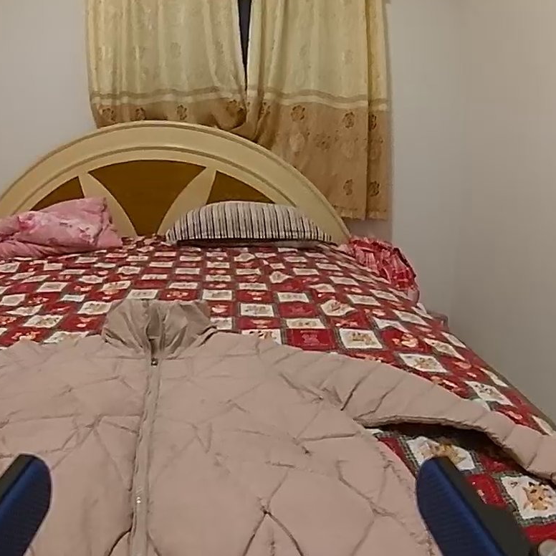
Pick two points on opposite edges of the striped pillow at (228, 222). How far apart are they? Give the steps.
Physical size ≈ 54.1 cm
Opposite edges: (175, 222), (313, 222)
Size in the image = 313 − 175 = 138 px
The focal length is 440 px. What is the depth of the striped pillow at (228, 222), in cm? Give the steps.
Depth = focal length × physical size / size in the image = 440 × 54.1 / 138 = 172.5 cm
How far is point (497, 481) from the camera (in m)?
0.38
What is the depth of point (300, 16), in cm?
167.7
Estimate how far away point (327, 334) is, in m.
0.82
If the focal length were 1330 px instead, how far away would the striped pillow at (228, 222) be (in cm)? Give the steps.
Depth = focal length × physical size / size in the image = 1330 × 54.1 / 138 = 521.4 cm
